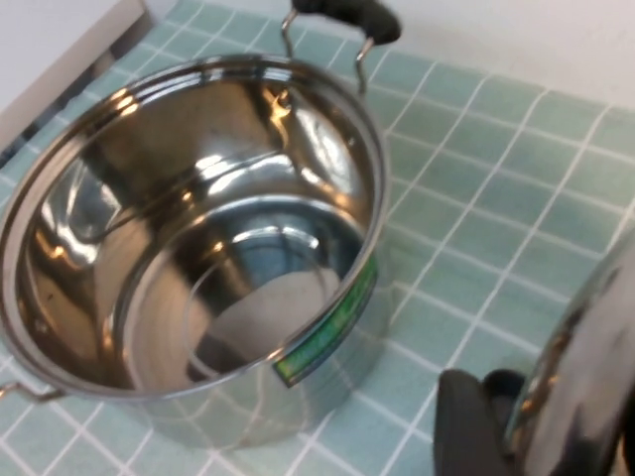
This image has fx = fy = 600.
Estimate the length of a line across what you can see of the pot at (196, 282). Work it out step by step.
Actual size ≈ 25.0 cm
Edges: (195, 61), (195, 444)
Size in the image = 444 - 61 = 383 px
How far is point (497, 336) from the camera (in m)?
0.391
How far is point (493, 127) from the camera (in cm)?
48.8
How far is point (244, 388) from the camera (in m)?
0.288
